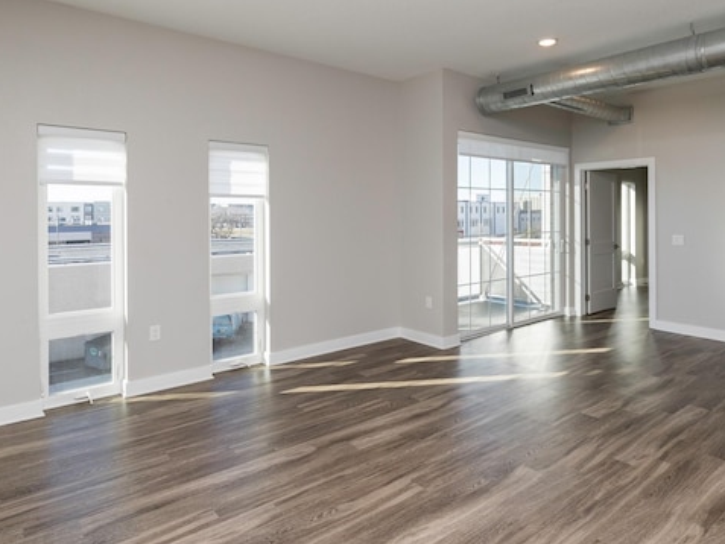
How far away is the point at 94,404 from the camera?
4.04 metres

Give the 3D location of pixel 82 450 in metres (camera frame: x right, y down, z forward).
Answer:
(-1.67, 1.07, 3.25)

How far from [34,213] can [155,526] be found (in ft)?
8.07

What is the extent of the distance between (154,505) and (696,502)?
8.48 feet

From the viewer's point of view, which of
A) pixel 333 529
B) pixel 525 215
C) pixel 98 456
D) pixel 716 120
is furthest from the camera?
pixel 525 215

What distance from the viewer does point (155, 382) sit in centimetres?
436

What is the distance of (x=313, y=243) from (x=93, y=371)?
2209 mm

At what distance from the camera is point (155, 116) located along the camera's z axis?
14.1 ft

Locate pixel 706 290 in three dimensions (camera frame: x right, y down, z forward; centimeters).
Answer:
(381, 21, 585)

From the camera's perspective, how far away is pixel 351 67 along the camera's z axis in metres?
5.40

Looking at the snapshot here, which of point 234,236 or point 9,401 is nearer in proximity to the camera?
point 9,401

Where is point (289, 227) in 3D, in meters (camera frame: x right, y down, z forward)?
(-0.69, -0.42, 5.14)

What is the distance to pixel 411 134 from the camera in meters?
5.86

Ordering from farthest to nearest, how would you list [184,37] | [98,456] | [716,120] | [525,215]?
[525,215] → [716,120] → [184,37] → [98,456]

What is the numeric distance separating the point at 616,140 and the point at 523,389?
13.1 feet

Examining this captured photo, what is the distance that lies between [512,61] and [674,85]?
89.1 inches

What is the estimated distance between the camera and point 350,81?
5539 mm

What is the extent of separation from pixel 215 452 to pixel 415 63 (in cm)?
393

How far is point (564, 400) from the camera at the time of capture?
393 cm

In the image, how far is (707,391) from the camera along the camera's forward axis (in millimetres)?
4079

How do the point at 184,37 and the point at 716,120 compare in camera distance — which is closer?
the point at 184,37

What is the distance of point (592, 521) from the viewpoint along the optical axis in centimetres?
234
